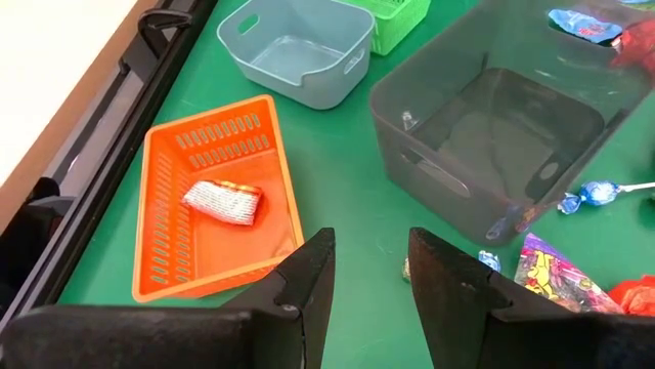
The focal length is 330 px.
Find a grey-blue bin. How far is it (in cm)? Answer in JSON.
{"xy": [297, 41], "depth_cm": 40.6}
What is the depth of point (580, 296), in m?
0.21
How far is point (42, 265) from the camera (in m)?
0.28
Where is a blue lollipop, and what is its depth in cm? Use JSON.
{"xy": [599, 191], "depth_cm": 24.1}
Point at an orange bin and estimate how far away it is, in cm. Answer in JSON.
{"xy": [203, 255], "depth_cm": 27.5}
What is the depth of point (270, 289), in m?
0.07
